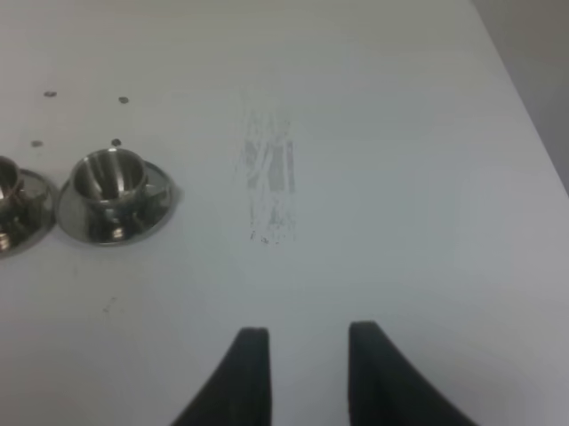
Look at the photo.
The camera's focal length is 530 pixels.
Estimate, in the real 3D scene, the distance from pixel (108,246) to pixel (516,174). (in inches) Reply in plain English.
14.2 in or so.
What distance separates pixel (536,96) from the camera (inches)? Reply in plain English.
I'd say 22.2 in.
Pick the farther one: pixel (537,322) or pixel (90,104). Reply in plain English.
The more distant is pixel (90,104).
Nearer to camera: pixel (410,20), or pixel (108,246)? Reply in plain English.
pixel (108,246)
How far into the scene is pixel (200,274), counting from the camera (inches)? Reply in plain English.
It's about 16.3 in away.
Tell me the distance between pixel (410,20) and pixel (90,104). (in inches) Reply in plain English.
roughly 15.1 in
